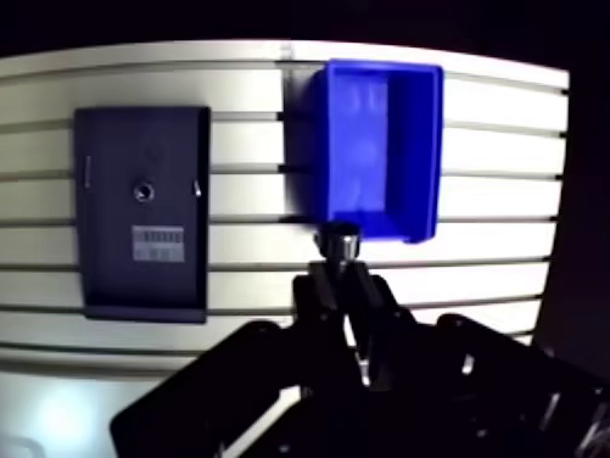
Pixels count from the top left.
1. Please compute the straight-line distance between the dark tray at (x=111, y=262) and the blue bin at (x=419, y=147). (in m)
0.317 metres
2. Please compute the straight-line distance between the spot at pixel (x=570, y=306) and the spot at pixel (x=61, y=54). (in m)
1.847 metres
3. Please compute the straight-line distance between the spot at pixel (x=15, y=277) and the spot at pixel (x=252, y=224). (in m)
0.266 metres
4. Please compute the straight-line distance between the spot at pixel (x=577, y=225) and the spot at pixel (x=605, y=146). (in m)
0.313 metres
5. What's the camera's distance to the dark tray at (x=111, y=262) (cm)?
43.8 centimetres
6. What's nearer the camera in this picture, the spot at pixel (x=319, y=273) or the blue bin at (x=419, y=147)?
The spot at pixel (x=319, y=273)
